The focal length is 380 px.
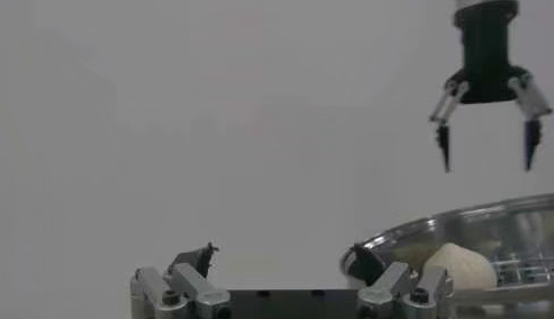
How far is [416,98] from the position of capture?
2.282 ft

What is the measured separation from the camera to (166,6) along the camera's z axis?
601mm

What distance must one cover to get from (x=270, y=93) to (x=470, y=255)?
1.248 feet

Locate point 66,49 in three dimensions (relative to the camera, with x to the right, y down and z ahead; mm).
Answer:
(-324, -169, 567)

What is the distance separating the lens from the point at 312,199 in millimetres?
641

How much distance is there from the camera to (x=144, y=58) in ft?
1.94

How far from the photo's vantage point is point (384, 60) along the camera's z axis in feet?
2.24

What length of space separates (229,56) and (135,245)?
338 millimetres

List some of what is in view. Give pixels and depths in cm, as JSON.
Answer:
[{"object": "steamer", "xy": [491, 240], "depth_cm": 44.9}]

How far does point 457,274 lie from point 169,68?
1.619 ft

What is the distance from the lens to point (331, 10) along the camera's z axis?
66.3 centimetres

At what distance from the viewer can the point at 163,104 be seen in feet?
1.95

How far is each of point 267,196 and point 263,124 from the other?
0.12 m

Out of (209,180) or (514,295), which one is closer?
(514,295)

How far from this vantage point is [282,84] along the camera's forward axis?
63.9 cm

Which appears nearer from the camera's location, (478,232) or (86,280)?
(478,232)

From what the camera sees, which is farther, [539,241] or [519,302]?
[539,241]

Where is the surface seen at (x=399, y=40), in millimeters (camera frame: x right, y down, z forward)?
(221, -215, 692)
